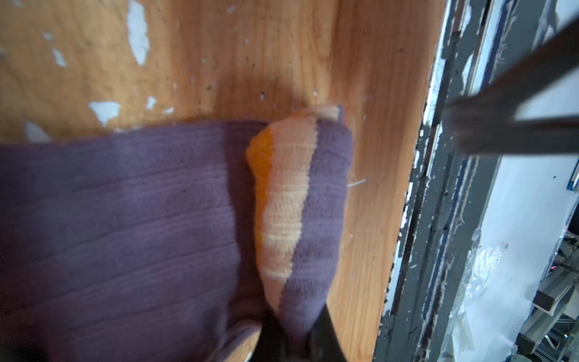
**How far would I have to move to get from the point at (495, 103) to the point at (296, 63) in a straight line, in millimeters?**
65 mm

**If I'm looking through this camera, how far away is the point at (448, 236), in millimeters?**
178 mm

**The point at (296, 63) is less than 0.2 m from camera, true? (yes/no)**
Yes

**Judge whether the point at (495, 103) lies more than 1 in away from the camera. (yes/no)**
Yes

